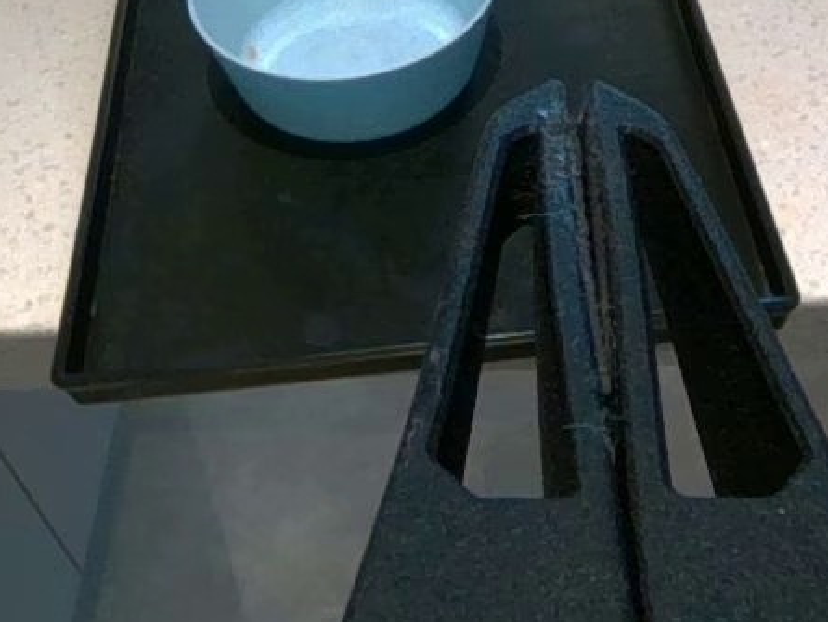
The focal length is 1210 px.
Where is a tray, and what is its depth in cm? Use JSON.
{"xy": [171, 283], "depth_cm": 42.7}
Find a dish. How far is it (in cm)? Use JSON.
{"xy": [342, 6], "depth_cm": 52.0}
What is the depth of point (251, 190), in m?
0.46
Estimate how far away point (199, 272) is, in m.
0.43
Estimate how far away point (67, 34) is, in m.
0.53
